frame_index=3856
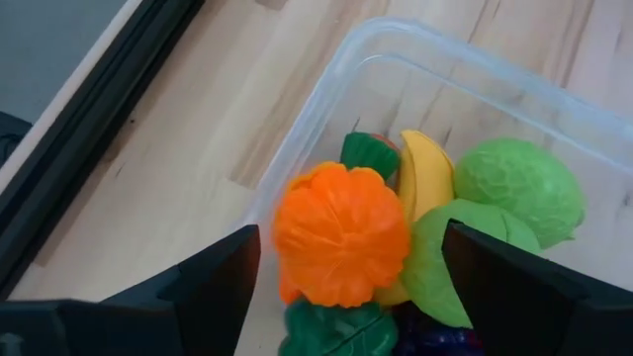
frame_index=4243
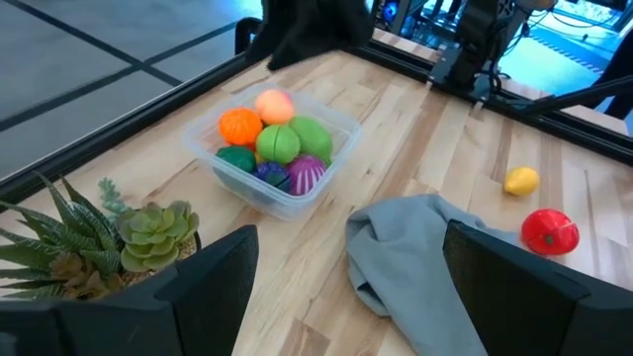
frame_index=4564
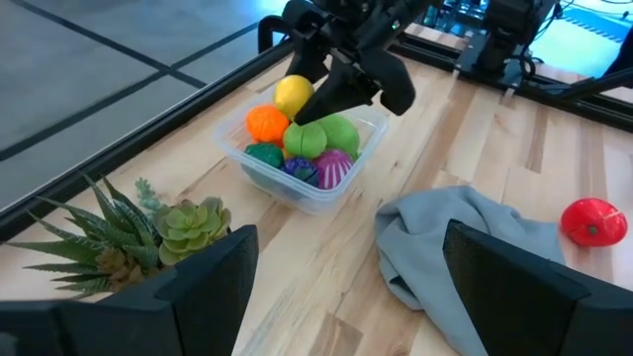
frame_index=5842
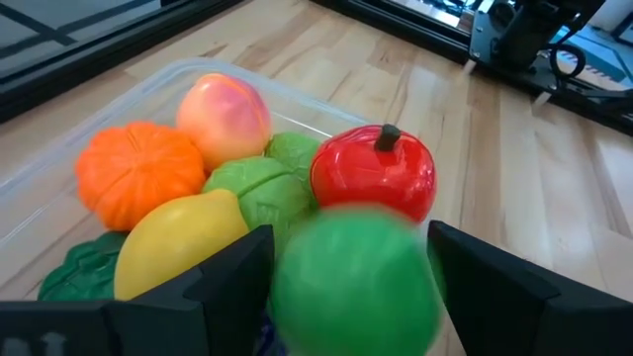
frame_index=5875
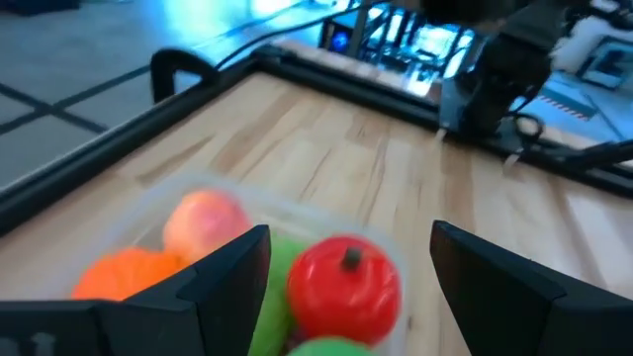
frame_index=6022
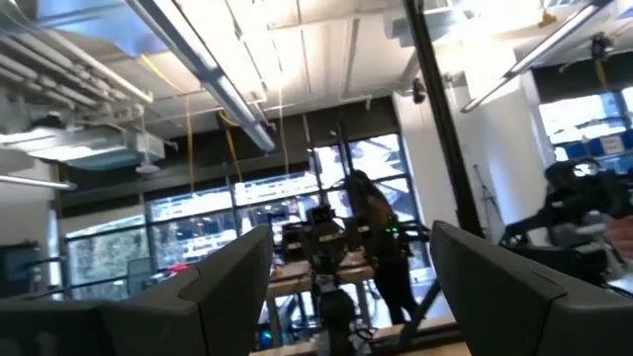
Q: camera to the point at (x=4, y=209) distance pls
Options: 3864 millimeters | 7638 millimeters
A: 3864 millimeters
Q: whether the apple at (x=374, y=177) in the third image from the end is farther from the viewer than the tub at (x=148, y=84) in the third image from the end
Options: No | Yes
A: No
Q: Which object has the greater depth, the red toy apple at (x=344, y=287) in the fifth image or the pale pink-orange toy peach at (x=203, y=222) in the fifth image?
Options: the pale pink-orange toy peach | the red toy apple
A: the pale pink-orange toy peach
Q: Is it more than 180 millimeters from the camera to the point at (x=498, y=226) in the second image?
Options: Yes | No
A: Yes
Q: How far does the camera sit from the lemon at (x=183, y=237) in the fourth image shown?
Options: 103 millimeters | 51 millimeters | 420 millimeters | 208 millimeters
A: 103 millimeters
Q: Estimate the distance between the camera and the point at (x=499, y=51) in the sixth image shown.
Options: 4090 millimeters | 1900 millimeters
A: 4090 millimeters
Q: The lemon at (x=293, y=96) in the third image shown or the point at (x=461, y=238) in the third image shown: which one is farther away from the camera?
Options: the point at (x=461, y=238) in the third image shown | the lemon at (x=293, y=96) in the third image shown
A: the lemon at (x=293, y=96) in the third image shown
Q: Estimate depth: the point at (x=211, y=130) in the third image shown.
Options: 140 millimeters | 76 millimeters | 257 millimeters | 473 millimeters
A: 473 millimeters
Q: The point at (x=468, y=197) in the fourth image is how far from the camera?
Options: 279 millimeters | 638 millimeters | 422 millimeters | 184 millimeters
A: 279 millimeters
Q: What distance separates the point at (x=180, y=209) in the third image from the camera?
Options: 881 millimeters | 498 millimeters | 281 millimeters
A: 281 millimeters
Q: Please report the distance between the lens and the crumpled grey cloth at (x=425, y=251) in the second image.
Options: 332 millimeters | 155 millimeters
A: 332 millimeters
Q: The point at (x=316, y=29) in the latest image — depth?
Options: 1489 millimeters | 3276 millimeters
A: 3276 millimeters
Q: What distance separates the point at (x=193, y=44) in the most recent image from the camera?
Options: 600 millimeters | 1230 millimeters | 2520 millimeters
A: 2520 millimeters
